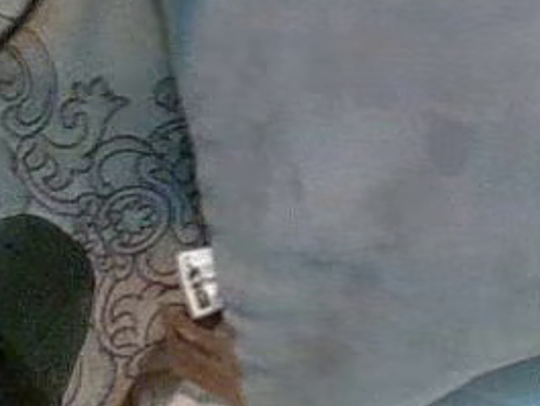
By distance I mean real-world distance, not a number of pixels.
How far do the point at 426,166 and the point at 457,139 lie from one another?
0.55 inches

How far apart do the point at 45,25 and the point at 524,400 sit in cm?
25.1

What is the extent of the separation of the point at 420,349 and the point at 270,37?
0.422 ft

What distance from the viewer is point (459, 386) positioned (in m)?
0.320

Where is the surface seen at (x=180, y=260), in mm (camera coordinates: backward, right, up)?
(-370, -40, -25)

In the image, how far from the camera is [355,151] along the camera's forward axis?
296 millimetres

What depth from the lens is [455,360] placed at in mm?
314

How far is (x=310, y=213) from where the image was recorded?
30.4cm

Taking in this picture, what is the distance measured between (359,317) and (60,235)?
22.1cm

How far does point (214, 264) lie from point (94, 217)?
6.9 cm

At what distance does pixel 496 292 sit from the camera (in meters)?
0.300

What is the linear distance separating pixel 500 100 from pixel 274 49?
0.082 meters

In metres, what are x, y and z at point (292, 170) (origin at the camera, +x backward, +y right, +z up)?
(-0.304, 0.008, 0.012)

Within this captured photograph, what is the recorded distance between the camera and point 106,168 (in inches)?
14.57

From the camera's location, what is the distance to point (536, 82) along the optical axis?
11.20 inches

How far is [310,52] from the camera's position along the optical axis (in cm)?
29.5

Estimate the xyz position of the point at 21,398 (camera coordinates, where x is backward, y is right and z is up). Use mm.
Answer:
(-77, -23, -18)

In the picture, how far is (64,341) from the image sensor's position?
0.090m
